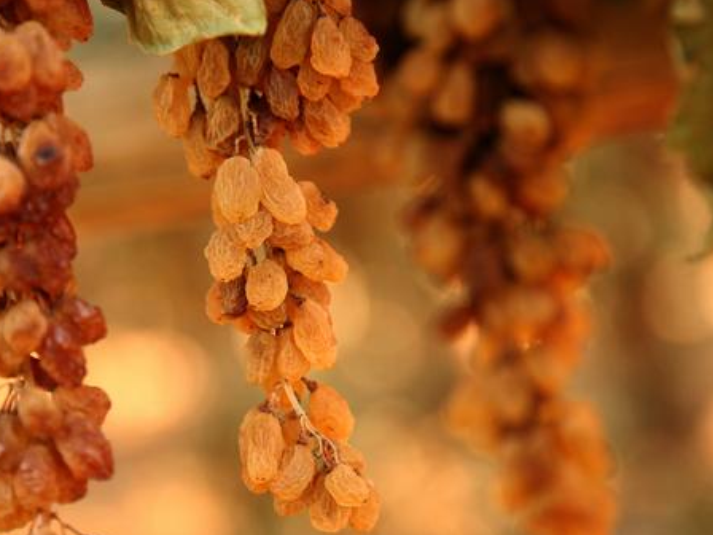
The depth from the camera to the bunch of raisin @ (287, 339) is 51 cm.
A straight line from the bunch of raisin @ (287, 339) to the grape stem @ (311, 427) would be 2 cm long.
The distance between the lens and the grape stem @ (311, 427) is 50 cm.
